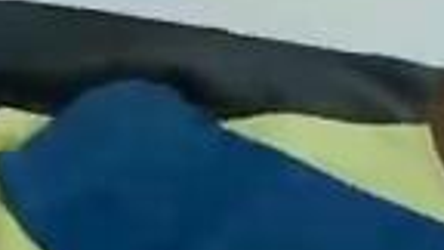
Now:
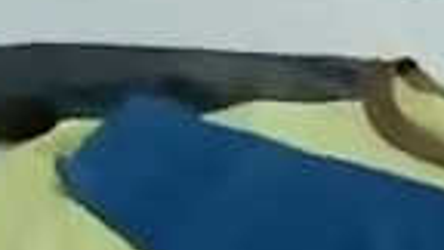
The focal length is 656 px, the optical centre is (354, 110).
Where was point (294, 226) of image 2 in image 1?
out of view
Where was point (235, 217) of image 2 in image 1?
out of view
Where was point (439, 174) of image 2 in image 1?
out of view
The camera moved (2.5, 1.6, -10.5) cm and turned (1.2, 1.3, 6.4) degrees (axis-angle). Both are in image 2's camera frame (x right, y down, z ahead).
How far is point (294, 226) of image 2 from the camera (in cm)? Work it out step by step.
Same point in image 1: out of view, so can't triangulate
Depth ≈ 30.0 cm
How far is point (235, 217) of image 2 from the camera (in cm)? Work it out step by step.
Same point in image 1: out of view, so can't triangulate
Depth ≈ 30.6 cm
